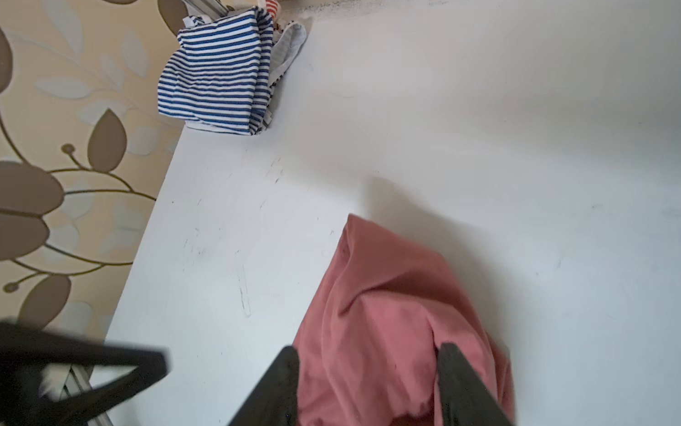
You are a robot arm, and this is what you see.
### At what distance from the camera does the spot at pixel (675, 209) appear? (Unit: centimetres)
19.9 cm

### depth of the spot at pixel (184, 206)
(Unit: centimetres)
57.8 cm

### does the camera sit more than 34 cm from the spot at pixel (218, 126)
yes

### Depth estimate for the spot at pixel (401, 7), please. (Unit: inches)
14.8 in

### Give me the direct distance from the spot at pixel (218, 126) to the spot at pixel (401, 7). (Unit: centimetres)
32.0 cm

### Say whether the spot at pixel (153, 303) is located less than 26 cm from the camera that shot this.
no

